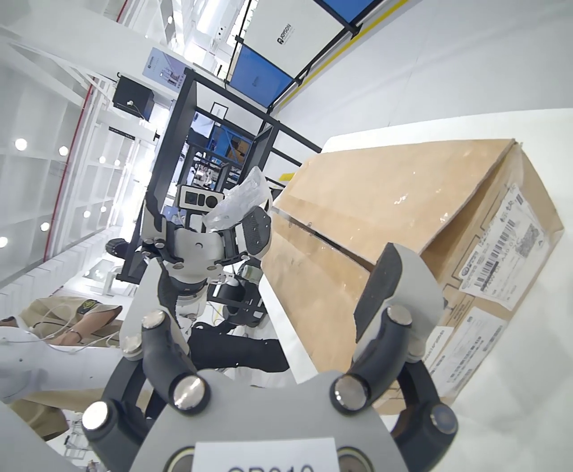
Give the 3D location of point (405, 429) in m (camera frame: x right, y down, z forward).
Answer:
(0.038, 0.058, 0.061)

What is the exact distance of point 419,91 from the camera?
125.1 cm

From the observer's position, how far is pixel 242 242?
254 mm

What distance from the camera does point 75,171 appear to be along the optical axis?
13.792 feet

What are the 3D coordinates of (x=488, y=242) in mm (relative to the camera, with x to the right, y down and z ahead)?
(155, 5, 151)

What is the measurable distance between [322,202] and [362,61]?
247.3 centimetres

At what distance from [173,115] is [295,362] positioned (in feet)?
2.764

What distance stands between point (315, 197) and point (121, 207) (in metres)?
6.004

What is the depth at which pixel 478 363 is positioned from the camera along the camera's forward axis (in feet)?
0.713

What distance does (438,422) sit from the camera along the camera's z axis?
0.058 m

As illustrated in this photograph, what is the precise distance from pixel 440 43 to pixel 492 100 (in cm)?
69.6

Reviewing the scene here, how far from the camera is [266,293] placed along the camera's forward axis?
28.46 inches

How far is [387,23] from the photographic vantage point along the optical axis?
177.9 cm

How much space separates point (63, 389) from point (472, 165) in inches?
28.41

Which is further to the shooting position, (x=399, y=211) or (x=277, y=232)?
(x=277, y=232)

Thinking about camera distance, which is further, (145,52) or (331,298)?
(145,52)

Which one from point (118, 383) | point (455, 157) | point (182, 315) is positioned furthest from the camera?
point (182, 315)

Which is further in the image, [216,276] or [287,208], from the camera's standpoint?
[287,208]

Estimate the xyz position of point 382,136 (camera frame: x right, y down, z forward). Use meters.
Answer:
(0.239, -0.228, 0.483)

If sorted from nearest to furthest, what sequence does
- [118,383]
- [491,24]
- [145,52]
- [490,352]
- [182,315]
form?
[118,383] → [490,352] → [182,315] → [491,24] → [145,52]

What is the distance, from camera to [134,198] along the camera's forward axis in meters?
4.995

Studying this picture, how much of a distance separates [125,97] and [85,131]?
145.2 cm

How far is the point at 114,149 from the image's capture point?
4565 millimetres
